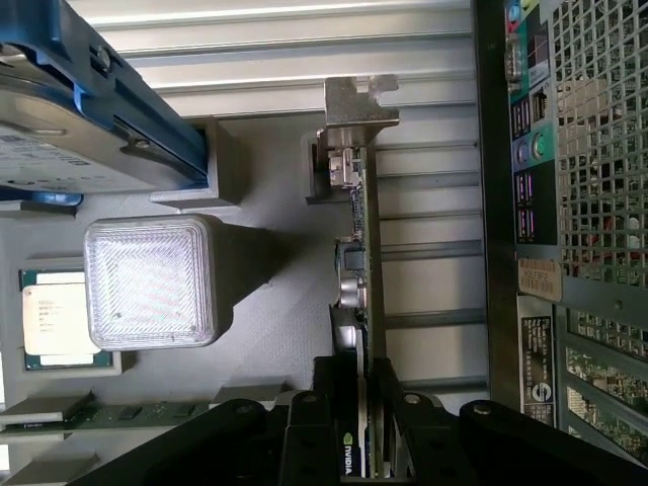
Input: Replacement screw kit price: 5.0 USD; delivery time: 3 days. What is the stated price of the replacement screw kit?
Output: 5.0 USD
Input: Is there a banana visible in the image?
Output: No, there is not.
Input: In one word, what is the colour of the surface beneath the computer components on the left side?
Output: Grey
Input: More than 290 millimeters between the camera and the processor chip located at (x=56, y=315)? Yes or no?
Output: no
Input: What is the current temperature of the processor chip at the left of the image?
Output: The temperature of the chip cannot be determined from the photo.
